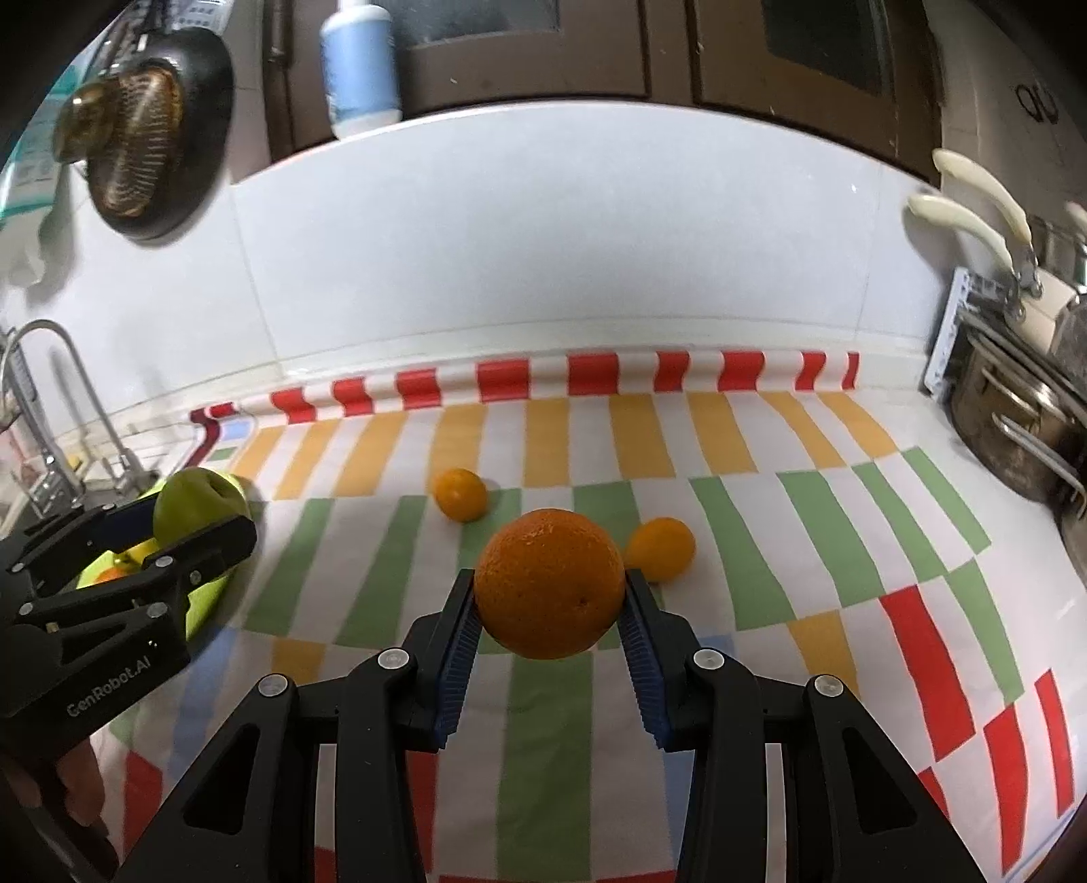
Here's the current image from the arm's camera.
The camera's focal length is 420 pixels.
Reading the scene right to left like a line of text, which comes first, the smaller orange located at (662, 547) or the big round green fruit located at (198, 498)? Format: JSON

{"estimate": "the smaller orange"}

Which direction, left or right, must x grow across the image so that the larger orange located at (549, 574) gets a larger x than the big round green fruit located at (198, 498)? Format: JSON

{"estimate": "right"}

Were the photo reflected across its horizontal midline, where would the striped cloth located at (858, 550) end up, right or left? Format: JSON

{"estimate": "right"}

